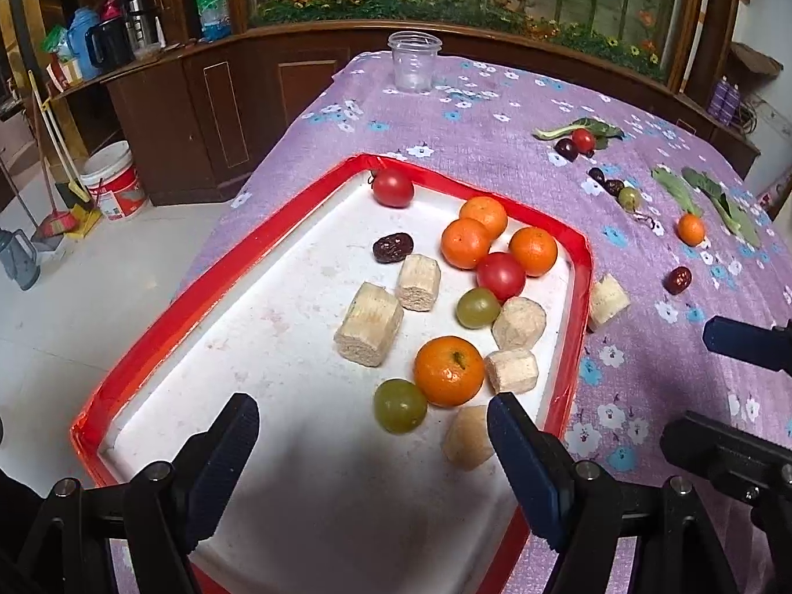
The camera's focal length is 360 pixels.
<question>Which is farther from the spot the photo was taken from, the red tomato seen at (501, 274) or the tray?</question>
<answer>the red tomato</answer>
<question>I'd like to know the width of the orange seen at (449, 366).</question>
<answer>1.3 inches</answer>
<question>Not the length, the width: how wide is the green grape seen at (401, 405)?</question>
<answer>1.0 inches</answer>
